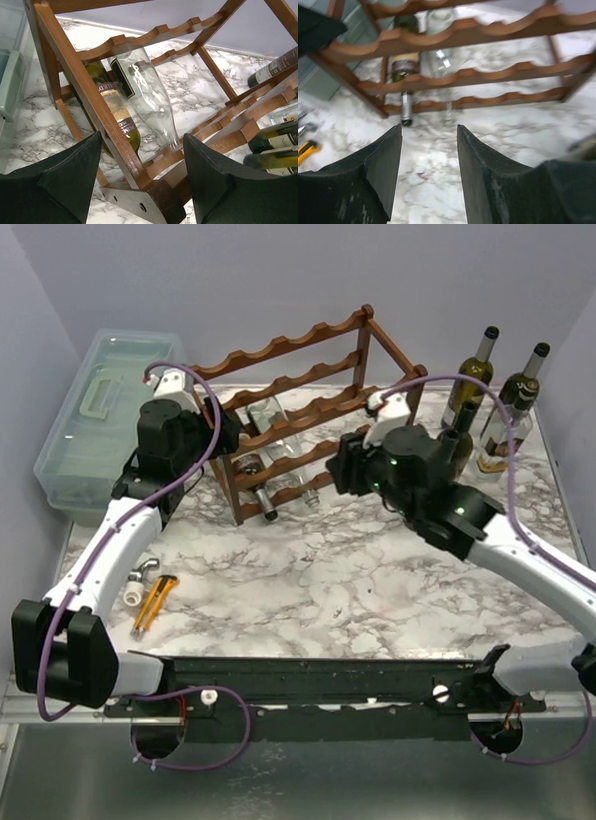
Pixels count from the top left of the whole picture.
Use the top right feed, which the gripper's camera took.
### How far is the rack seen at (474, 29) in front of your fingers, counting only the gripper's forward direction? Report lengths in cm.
13.8 centimetres forward.

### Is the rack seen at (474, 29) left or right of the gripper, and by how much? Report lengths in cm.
5.2 centimetres right or so.

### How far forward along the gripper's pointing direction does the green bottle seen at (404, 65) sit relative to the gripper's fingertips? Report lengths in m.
Approximately 0.278 metres.

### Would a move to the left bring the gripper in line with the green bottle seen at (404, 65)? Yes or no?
yes

